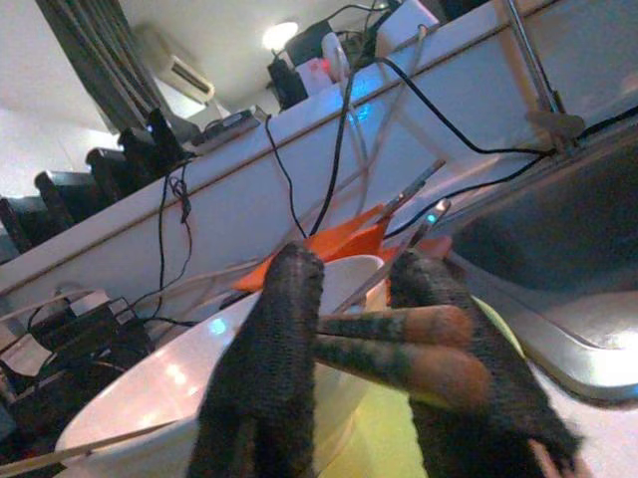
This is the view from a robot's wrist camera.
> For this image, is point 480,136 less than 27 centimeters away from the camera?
Nope.
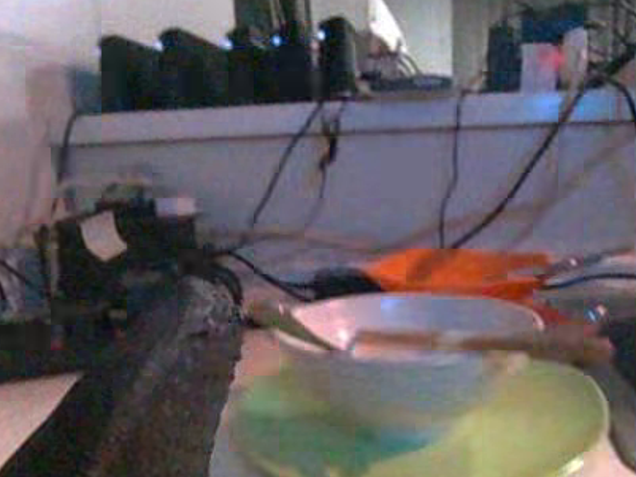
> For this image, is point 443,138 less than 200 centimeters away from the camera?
Yep.
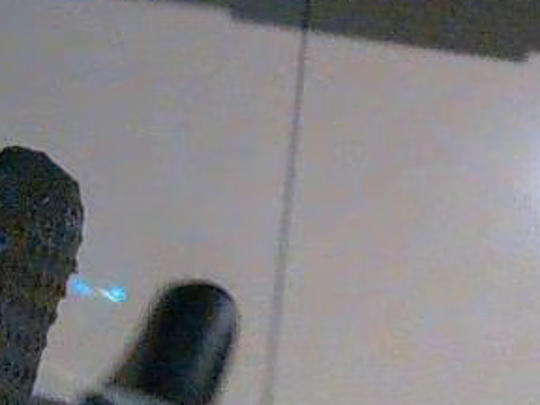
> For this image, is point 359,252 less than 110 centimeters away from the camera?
Yep.
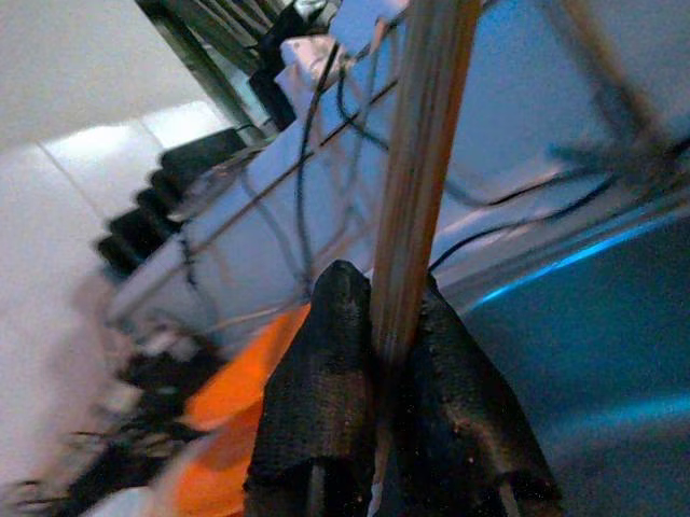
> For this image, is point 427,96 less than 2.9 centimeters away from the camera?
Nope.
